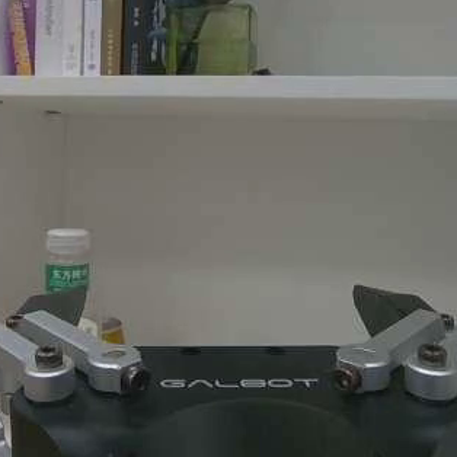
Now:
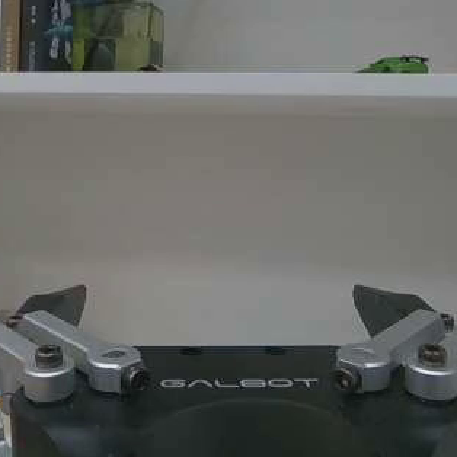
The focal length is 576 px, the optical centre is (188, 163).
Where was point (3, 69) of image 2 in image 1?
[104, 72]
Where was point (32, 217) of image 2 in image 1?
[109, 222]
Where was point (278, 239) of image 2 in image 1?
[364, 244]
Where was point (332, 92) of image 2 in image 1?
out of view
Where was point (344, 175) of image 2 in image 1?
[433, 179]
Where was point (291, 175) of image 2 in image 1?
[378, 179]
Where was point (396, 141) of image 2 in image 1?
out of view
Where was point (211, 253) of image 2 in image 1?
[295, 259]
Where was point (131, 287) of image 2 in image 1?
[212, 293]
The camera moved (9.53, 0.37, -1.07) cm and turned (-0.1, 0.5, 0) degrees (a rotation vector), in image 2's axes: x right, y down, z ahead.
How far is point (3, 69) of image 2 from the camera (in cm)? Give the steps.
Same point in image 1: (104, 72)
Lens distortion: small
With the camera's turn undone = (104, 72) rotated by (0.1, -0.5, 0) degrees = (99, 71)
Parallax in x = 99 - 3 = 96 px
Pixels from centre = 99 - 188 = -89 px
Depth = (focal length * move right - pixels from centre * move ahead) / parallax = (576 * 9.53 - (-89) * (-1.07)) / 96 = (5489.28 - 95.23) / 96 = 5394.05 / 96 = 56.2 cm
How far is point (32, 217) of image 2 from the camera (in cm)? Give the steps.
Same point in image 1: (109, 222)
Lens distortion: small
With the camera's turn undone = (109, 222) rotated by (0.1, -0.5, 0) degrees = (104, 221)
Parallax in x = 104 - 32 = 72 px
Pixels from centre = 104 - 188 = -84 px
Depth = (focal length * move right - pixels from centre * move ahead) / parallax = (576 * 9.53 - (-84) * (-1.07)) / 72 = (5489.28 - 89.88) / 72 = 5399.4 / 72 = 75.0 cm
